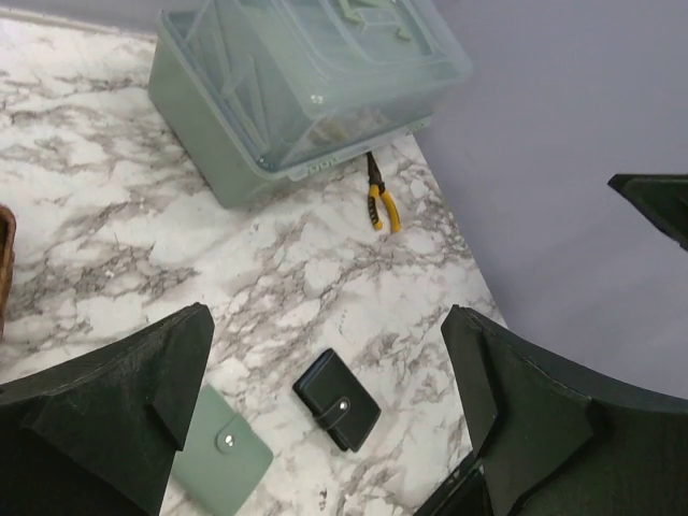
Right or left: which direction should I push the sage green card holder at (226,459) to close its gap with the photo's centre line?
right
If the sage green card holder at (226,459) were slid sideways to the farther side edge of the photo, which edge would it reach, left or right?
right
